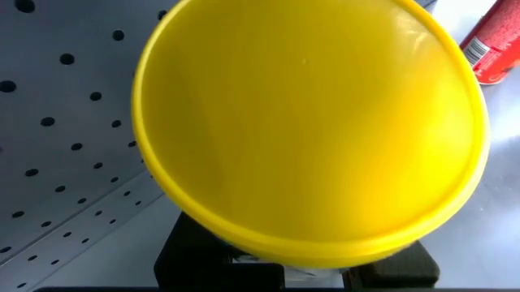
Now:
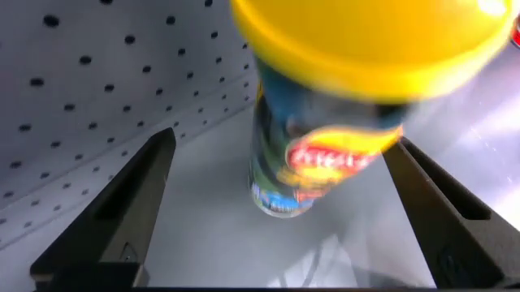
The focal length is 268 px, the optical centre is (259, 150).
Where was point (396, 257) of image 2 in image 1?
out of view
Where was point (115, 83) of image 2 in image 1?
[42, 165]
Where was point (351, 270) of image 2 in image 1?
out of view
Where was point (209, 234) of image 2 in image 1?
out of view
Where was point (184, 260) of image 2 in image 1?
out of view
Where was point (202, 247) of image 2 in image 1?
out of view
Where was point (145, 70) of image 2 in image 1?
[78, 147]
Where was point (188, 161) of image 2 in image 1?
[147, 229]
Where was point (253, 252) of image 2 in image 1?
out of view
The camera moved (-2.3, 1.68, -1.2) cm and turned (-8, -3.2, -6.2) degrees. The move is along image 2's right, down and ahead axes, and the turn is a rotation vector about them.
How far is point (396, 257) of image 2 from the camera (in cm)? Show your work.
Same point in image 1: out of view, so can't triangulate
Depth by eye ≈ 22.8 cm
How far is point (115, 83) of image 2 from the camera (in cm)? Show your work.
Same point in image 1: (42, 165)
Lens distortion: small
With the camera's turn undone = (42, 165) rotated by (8, 3.2, 6.2) degrees = (66, 106)
Parallax in x = 66 − 115 = -49 px
Pixels from centre = 66 − 259 = -193 px
Depth = (focal length × move right − pixels from centre × move ahead) ÷ parallax = (268 × (-2.3) − (-193) × (-1.2)) ÷ (-49) = (-616.4 − 231.6) ÷ (-49) = -848 ÷ (-49) = 17.3 cm
